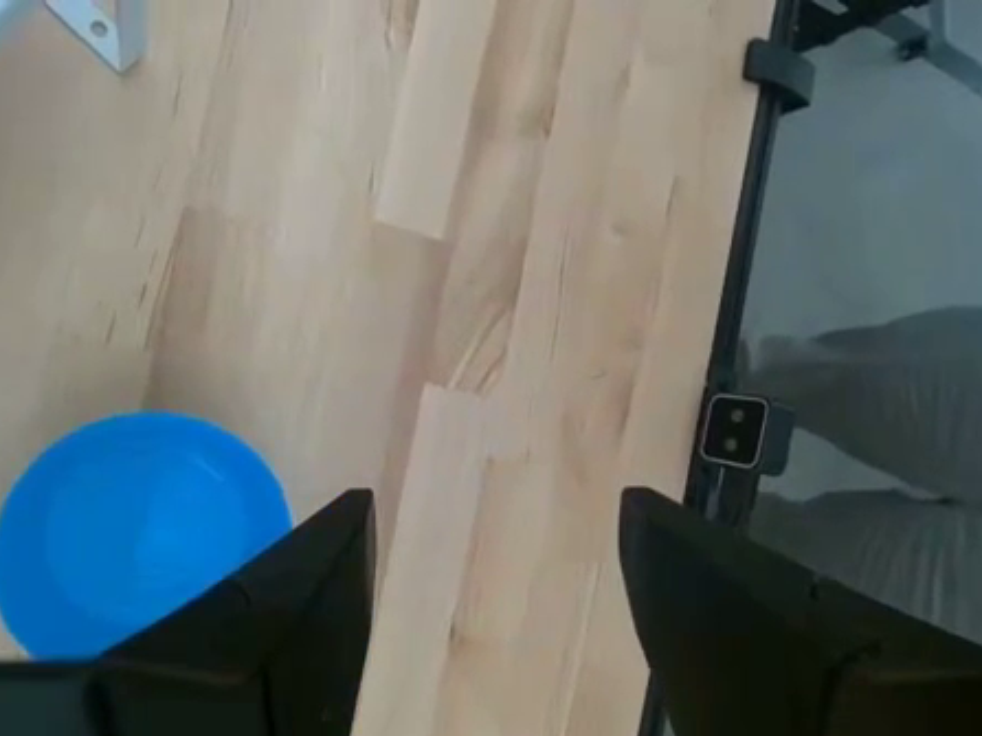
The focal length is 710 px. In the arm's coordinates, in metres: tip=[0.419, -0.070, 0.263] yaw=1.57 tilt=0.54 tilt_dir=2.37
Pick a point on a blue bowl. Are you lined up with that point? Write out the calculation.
Blue bowl: pixel (148, 504)
Where the gripper would land: (270, 459)
Offset right in the picture ≈ -0.052 m
Offset up in the picture ≈ -0.022 m
Picture right, in the arm's axes = (cos(yaw), sin(yaw)) = (cos(1.57), sin(1.57)) = (0.001, 1.000)
Picture up, in the arm's axes = (-sin(yaw), cos(yaw)) = (-1.000, 0.001)
Move = offset right × picture right + offset up × picture up = -0.052 × (0.001, 1.000) + (-0.022) × (-1.000, 0.001) = (0.022, -0.052) m
Goal = tip + move = (0.419, -0.070) + (0.022, -0.052) = (0.441, -0.122) m
Distance to move = √(0.022² + (-0.052)²) = 0.056 m
Lined up (within 0.02 m)? 0.056 ≥ 0.02, so no
